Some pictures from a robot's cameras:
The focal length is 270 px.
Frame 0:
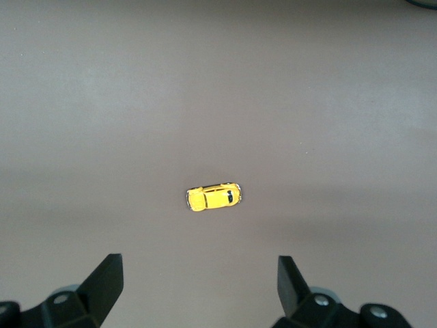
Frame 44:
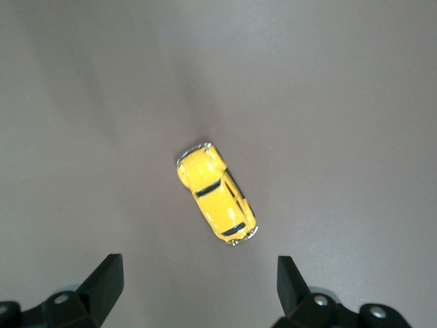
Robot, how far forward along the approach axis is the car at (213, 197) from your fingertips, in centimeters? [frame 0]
About 35.2 cm along the axis.
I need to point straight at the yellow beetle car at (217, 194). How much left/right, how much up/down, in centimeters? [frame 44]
Correction is 1.0 cm to the right and 2.2 cm up.
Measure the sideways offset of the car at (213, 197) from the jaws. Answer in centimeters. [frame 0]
That's 0.2 cm to the right.
